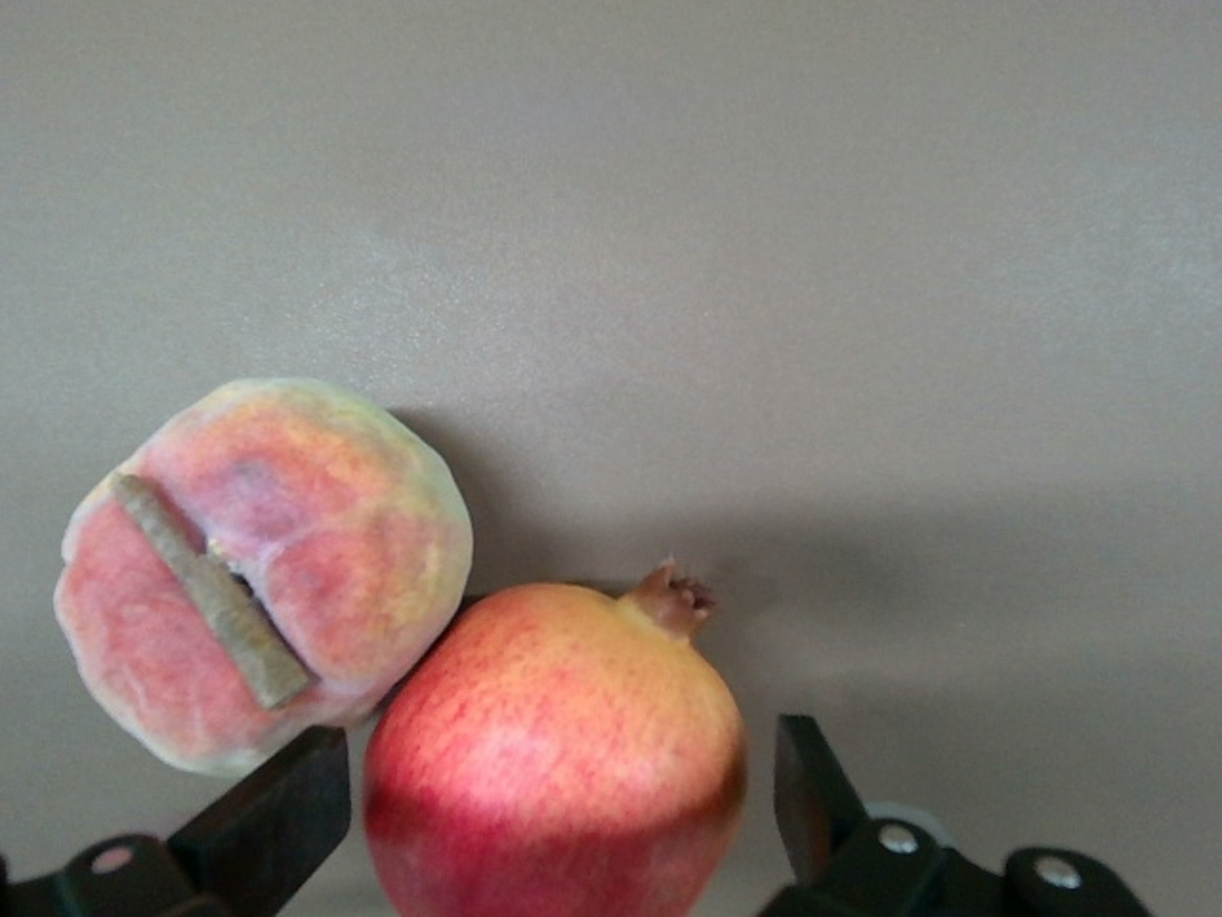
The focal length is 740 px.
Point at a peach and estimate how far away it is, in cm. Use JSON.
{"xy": [291, 486], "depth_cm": 11.9}
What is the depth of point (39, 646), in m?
0.192
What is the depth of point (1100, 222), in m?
0.186
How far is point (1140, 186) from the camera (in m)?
0.186
